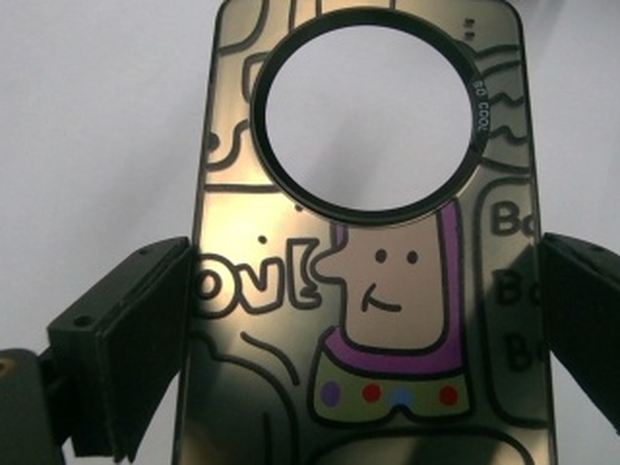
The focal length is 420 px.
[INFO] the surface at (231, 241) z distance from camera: 87 millimeters
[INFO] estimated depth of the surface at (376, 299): 83 millimeters
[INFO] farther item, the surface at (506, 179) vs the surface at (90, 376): the surface at (506, 179)
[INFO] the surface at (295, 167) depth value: 194 millimeters
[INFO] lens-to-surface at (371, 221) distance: 86 millimeters
